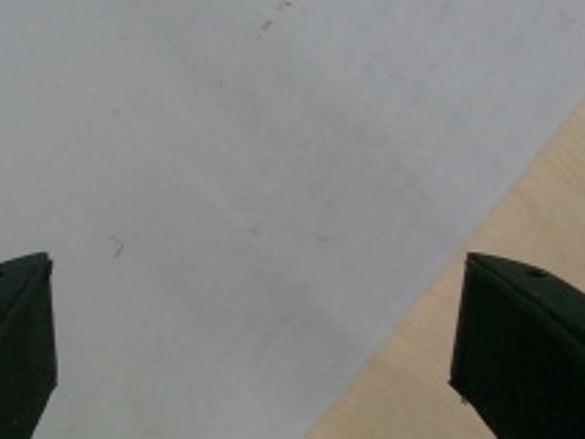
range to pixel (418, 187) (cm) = 25.0
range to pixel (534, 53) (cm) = 26.3
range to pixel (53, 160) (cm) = 22.5
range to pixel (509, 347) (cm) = 9.3
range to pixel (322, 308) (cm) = 24.0
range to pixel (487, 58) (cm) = 25.9
